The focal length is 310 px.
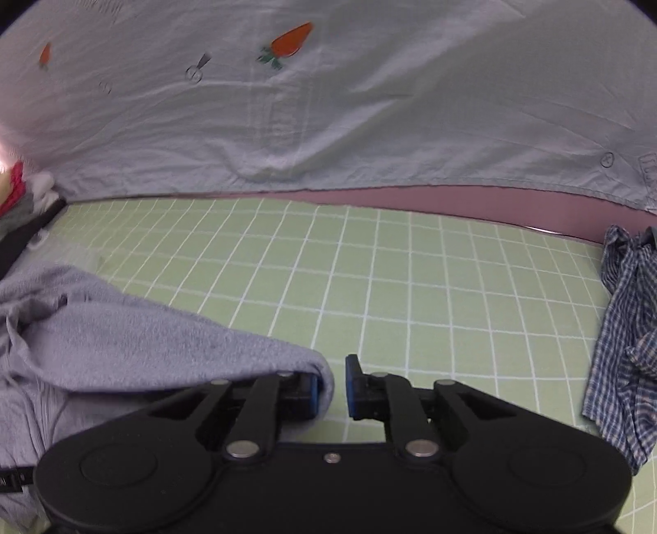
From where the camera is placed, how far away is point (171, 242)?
347mm

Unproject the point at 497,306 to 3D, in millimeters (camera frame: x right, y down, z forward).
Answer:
(157, 21, 265)

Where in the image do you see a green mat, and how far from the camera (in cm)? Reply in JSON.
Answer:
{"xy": [369, 287], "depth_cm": 28.6}

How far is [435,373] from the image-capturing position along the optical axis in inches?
8.72

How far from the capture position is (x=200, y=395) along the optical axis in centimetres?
8.0

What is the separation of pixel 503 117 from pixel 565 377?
0.297 m

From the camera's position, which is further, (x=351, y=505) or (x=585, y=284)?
(x=585, y=284)

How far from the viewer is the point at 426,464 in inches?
1.99

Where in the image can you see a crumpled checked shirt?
(624, 328)

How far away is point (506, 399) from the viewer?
0.200 metres

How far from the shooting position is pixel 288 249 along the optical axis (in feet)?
1.071

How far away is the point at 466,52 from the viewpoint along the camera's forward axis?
0.768 ft

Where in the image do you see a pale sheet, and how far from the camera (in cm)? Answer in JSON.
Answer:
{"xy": [369, 123], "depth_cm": 32.3}

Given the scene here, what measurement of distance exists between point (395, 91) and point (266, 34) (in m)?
0.162

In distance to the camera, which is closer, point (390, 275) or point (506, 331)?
point (506, 331)

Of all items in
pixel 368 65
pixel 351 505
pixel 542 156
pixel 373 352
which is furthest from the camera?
pixel 542 156

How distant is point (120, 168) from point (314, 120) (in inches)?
14.94

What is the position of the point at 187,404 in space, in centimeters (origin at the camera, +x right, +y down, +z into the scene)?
(-4.2, 3.4, 7.5)

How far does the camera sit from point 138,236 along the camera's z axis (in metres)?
0.361

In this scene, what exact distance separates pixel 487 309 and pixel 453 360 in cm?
7.1
